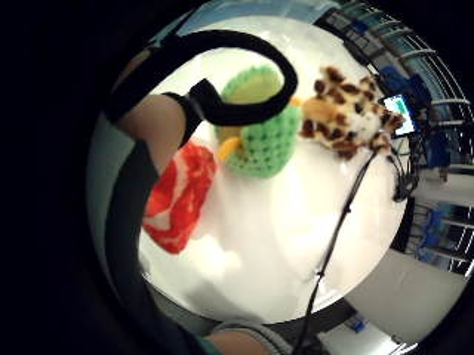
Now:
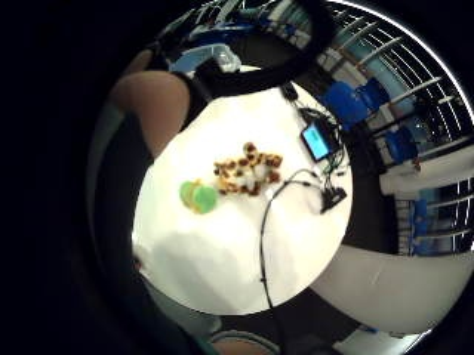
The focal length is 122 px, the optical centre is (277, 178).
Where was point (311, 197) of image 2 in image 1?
[389, 176]
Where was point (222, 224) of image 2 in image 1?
[298, 197]
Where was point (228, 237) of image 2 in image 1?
[303, 219]
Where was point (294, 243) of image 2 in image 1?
[369, 230]
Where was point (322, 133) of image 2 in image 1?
[409, 109]
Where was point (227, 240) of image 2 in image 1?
[299, 224]
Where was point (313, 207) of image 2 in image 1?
[389, 189]
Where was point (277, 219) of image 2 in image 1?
[363, 197]
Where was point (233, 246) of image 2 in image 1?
[306, 234]
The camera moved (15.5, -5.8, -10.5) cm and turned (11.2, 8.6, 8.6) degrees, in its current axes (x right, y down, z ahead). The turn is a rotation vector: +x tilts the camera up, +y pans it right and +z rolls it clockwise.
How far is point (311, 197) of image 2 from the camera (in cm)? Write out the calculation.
In image 1: (389, 176)
Lens distortion: too large to triangulate
Depth ≈ 38.5 cm
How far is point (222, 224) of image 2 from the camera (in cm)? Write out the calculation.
In image 1: (298, 197)
Lens distortion: too large to triangulate
Depth ≈ 28.4 cm
